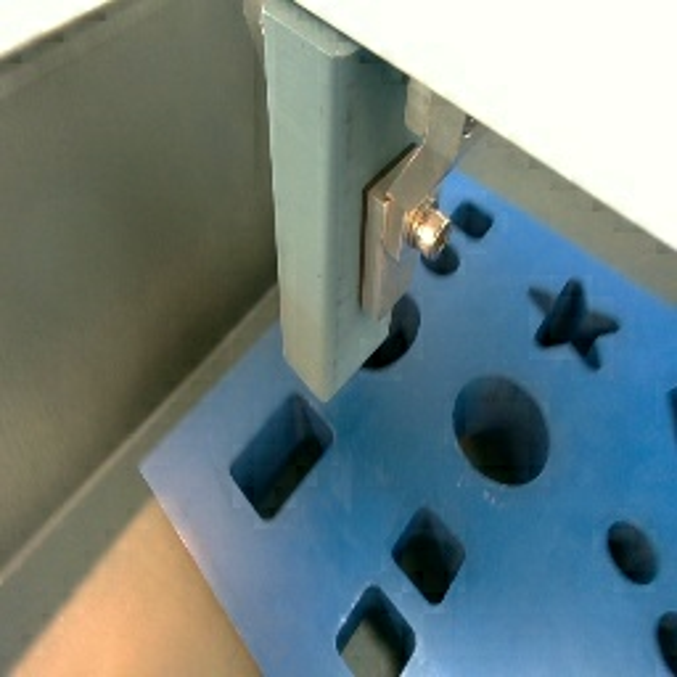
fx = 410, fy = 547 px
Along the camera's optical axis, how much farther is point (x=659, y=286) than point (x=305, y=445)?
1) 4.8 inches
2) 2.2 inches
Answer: 2
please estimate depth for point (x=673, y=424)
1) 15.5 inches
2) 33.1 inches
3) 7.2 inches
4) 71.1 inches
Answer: 3
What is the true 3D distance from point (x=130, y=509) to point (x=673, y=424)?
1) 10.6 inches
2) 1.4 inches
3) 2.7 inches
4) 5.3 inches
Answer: 1
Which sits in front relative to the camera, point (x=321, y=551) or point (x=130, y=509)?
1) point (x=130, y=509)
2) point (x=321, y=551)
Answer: 2
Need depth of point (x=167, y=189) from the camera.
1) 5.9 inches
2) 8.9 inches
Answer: 2
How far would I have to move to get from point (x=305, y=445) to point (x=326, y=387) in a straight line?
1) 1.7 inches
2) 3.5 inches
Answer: 2
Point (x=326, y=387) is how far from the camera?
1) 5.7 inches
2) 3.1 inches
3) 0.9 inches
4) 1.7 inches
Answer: 1
